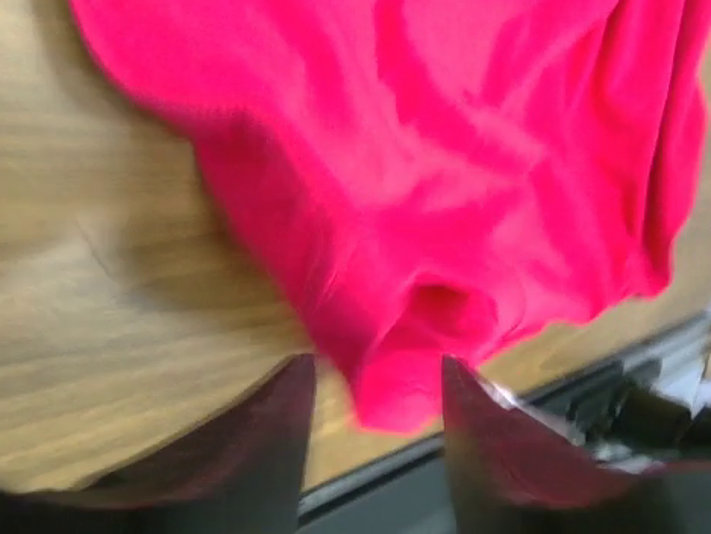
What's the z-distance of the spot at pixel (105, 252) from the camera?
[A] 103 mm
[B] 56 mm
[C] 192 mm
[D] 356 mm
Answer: [C] 192 mm
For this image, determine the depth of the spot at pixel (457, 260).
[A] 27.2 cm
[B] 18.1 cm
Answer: [A] 27.2 cm
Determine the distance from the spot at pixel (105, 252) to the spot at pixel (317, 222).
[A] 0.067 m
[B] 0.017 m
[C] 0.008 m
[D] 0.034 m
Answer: [A] 0.067 m
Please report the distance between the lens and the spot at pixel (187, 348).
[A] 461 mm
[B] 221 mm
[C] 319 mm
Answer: [B] 221 mm
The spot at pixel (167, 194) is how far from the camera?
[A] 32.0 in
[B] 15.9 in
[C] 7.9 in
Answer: [C] 7.9 in
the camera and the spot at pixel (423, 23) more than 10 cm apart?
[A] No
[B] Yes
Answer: [B] Yes
